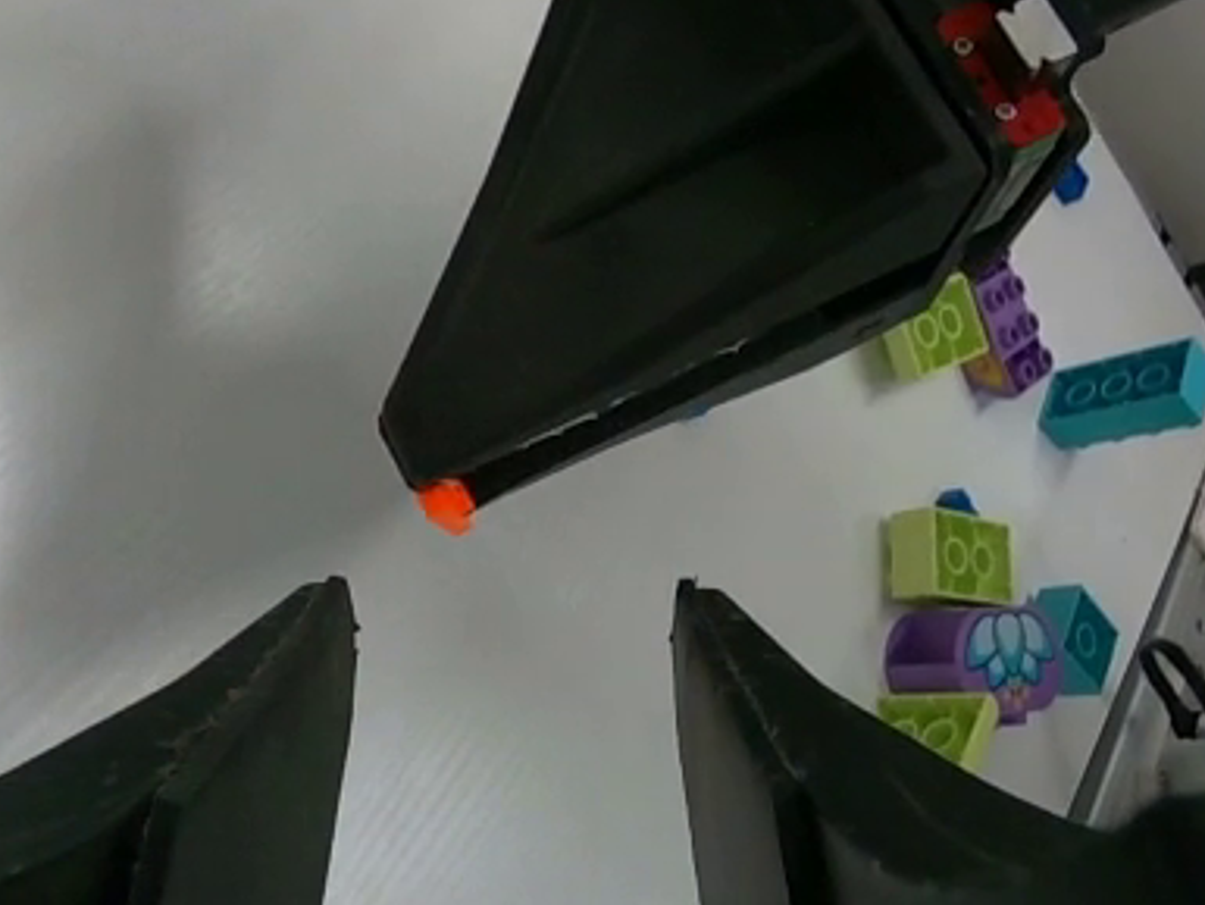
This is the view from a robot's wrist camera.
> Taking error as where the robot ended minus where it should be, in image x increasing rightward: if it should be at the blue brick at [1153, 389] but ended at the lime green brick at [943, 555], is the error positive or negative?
Negative.
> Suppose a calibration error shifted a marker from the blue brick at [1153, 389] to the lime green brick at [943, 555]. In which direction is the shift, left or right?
Left.
